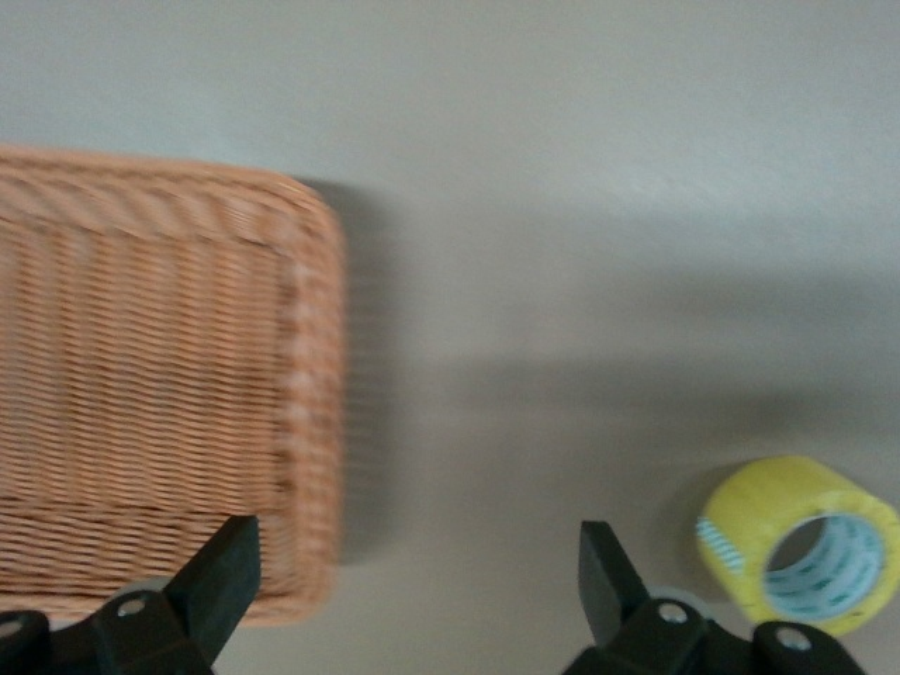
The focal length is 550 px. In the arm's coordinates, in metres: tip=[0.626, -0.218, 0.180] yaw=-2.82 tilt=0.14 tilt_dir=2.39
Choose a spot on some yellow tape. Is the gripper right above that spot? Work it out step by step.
Yellow tape: pixel (845, 577)
Where the gripper would land: (418, 382)
Offset right in the image ≈ 0.284 m
Offset up in the image ≈ -0.141 m
Image right, in the arm's axes = (cos(yaw), sin(yaw)) = (cos(-2.82), sin(-2.82)) = (-0.949, -0.316)
Image up, in the arm's axes = (-sin(yaw), cos(yaw)) = (0.316, -0.949)
Move = offset right × image right + offset up × image up = 0.284 × (-0.949, -0.316) + (-0.141) × (0.316, -0.949) = (-0.314, 0.044) m
New position = tip + move = (0.626, -0.218) + (-0.314, 0.044) = (0.312, -0.174) m
Distance to move = √((-0.314)² + 0.044²) = 0.317 m
Lined up (within 0.02 m)? 0.317 ≥ 0.02, so no
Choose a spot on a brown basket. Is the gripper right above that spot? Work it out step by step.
Brown basket: pixel (173, 288)
Where the gripper would land: (418, 382)
Offset right in the image ≈ -0.138 m
Offset up in the image ≈ 0.064 m
Image right, in the arm's axes = (cos(yaw), sin(yaw)) = (cos(-2.82), sin(-2.82)) = (-0.949, -0.316)
Image up, in the arm's axes = (-sin(yaw), cos(yaw)) = (0.316, -0.949)
Move = offset right × image right + offset up × image up = -0.138 × (-0.949, -0.316) + 0.064 × (0.316, -0.949) = (0.151, -0.017) m
New position = tip + move = (0.626, -0.218) + (0.151, -0.017) = (0.777, -0.235) m
Distance to move = √(0.151² + (-0.017)²) = 0.152 m
Lined up (within 0.02 m)? 0.152 ≥ 0.02, so no
